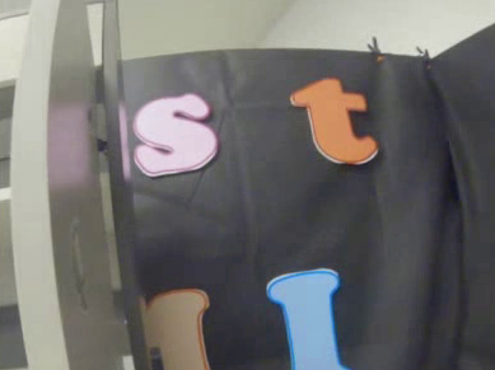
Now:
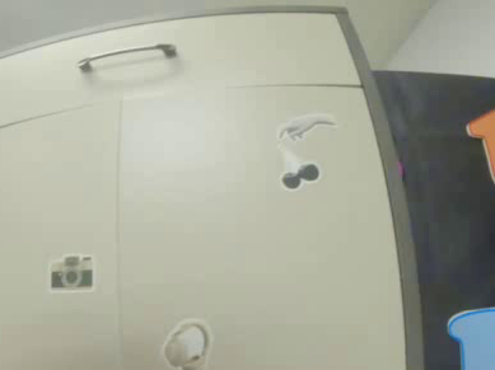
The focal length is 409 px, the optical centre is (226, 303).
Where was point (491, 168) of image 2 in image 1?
[314, 134]
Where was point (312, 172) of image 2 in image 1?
hidden
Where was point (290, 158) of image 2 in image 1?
hidden
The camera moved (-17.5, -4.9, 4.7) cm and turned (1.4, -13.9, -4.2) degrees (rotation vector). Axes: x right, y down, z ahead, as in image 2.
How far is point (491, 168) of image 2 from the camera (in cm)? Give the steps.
Match in image 1: (314, 134)
Lens distortion: too large to triangulate
Estimated depth ≈ 77.7 cm
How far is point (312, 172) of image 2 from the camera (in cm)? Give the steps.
Match in image 1: hidden, so can't triangulate
Estimated depth ≈ 36.5 cm
